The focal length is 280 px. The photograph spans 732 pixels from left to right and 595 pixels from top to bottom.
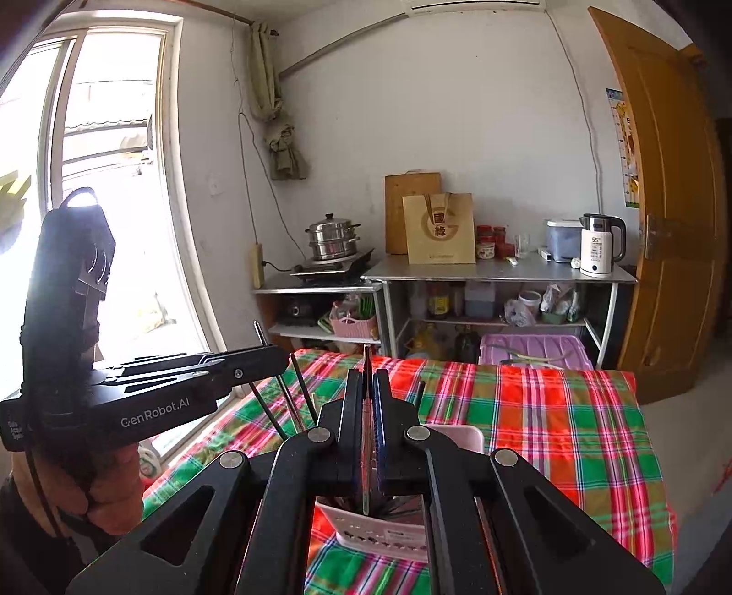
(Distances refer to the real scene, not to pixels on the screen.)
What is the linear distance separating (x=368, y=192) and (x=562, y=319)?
4.103 feet

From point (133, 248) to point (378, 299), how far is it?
2989mm

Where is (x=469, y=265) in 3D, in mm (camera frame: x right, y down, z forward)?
(451, -140, 1167)

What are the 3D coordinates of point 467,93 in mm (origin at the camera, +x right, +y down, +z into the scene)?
(529, -1073, 1118)

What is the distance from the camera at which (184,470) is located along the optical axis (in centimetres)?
33.3

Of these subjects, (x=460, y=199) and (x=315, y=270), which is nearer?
(x=460, y=199)

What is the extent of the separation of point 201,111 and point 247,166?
428 millimetres

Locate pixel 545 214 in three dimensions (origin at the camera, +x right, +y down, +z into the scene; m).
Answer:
(0.913, -0.431, 1.185)

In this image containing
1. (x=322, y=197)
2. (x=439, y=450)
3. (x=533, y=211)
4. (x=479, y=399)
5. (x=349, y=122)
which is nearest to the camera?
(x=439, y=450)

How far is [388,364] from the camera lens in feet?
1.909

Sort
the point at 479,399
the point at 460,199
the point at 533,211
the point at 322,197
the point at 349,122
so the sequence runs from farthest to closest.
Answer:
the point at 322,197, the point at 349,122, the point at 533,211, the point at 460,199, the point at 479,399

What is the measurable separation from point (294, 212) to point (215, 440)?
152.0 cm

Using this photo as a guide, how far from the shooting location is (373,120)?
136.3 cm

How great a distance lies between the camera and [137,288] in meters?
2.783

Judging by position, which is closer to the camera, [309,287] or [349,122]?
[309,287]

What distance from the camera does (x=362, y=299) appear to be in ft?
4.313

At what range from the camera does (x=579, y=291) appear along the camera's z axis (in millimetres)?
1122

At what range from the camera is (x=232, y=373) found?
137 millimetres

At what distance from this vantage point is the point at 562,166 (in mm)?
1060

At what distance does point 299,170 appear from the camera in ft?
5.189

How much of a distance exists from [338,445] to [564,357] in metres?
1.307

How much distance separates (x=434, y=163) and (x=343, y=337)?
1012mm

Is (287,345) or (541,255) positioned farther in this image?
(287,345)
